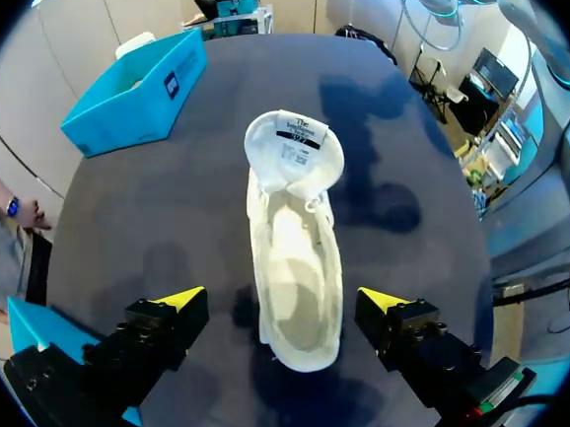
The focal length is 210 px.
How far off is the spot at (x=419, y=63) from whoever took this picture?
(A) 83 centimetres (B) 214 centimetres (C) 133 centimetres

C

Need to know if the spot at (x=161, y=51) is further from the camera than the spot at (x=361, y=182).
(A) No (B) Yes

B

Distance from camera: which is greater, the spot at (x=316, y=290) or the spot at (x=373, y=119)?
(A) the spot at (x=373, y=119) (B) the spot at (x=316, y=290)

A

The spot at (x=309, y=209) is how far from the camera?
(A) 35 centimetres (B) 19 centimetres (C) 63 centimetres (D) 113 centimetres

B

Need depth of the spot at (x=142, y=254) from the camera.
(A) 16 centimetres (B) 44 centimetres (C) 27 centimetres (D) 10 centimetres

C

